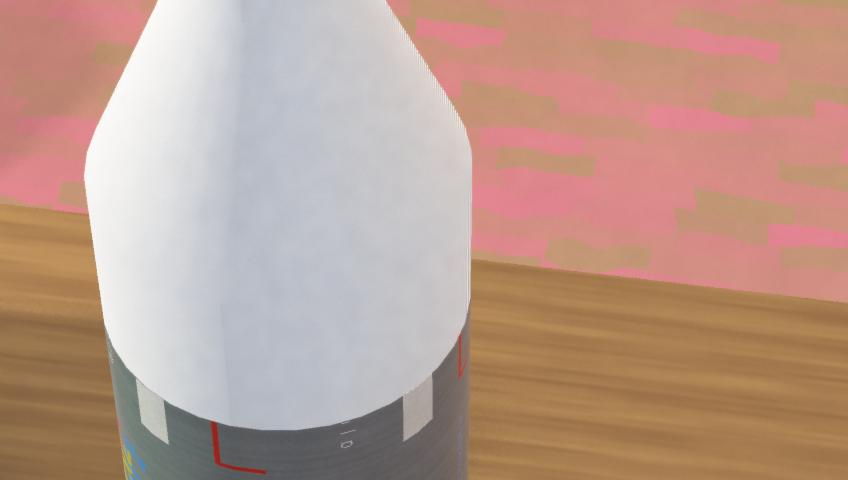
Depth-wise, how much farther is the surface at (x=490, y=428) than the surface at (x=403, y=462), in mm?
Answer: ~172 millimeters
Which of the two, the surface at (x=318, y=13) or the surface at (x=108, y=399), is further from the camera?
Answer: the surface at (x=108, y=399)
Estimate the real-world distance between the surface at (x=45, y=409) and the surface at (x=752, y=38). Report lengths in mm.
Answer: ~1392 millimeters
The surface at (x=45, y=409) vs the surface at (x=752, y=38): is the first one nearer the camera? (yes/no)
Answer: yes
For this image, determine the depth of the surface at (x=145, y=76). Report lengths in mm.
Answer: ~478 millimeters
